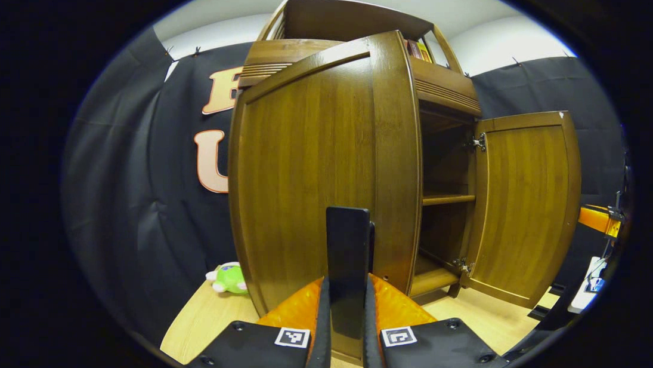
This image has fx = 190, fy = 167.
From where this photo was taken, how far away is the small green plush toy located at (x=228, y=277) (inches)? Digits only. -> 19.6
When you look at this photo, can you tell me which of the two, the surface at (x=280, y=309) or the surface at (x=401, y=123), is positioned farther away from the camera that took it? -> surface at (x=401, y=123)
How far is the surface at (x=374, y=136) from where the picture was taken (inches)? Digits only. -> 5.9
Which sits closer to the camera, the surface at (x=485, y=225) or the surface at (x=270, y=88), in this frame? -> surface at (x=270, y=88)
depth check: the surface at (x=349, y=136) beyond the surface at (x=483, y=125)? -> No
